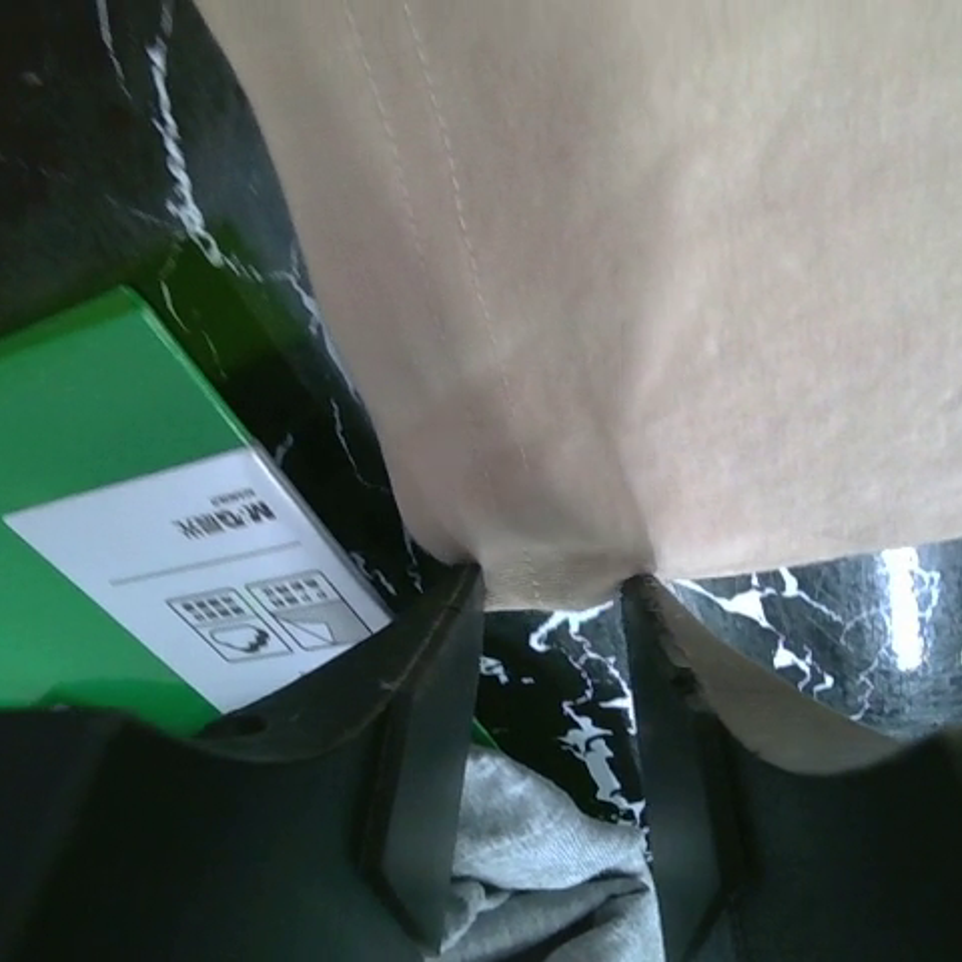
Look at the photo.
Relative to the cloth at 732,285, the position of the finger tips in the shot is lower.
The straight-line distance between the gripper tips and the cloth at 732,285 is 0.07 m.
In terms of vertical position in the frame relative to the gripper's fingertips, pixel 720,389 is further up.
